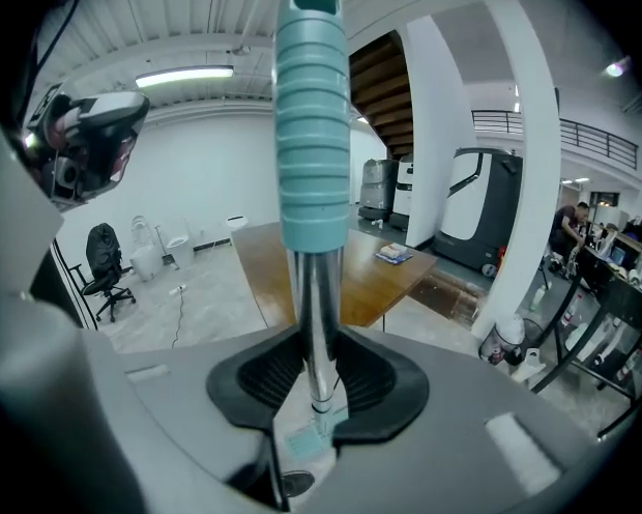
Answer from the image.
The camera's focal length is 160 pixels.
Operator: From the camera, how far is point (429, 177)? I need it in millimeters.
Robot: Estimated at 1145 mm.
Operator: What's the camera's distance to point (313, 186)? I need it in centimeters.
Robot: 6.3 cm, roughly.
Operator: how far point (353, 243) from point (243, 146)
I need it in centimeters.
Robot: About 311.4 cm, straight-line.
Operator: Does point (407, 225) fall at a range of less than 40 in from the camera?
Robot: Nope
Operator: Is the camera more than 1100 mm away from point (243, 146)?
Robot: Yep
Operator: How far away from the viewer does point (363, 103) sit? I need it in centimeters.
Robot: Depth: 185.3 cm.
